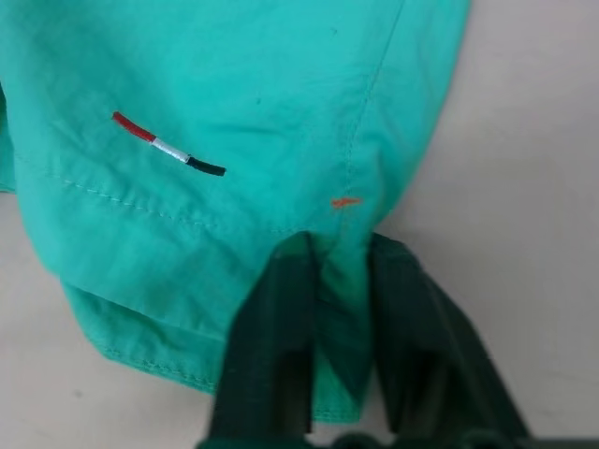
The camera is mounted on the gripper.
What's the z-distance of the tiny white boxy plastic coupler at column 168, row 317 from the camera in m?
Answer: Not in this picture.
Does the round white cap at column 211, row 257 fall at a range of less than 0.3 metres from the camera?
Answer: No round white cap in view.
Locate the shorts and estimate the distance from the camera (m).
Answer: column 235, row 112, 0.109 metres
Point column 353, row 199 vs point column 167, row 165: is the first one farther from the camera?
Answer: Nope.
